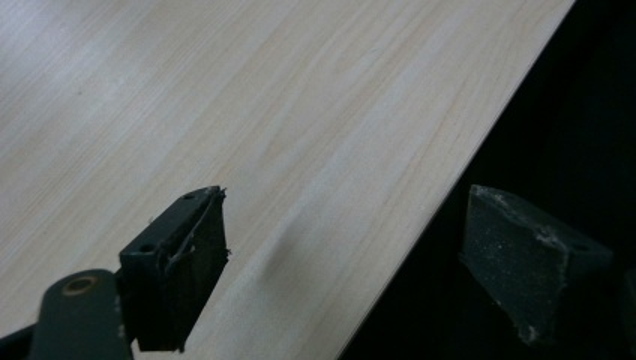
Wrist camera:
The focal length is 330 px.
Q1. Which one is deeper in the image, the point at (123, 212) or the point at (618, 158)? Tell me briefly.
A1. The point at (123, 212) is the more distant one.

Q2. Judging by depth only, is the point at (269, 165) nearer to the viewer than the point at (162, 71)? True or false?
A2. true

Q3. Quick sanity check: the point at (354, 20) more than 23 cm out from the camera? True or false?
A3. false

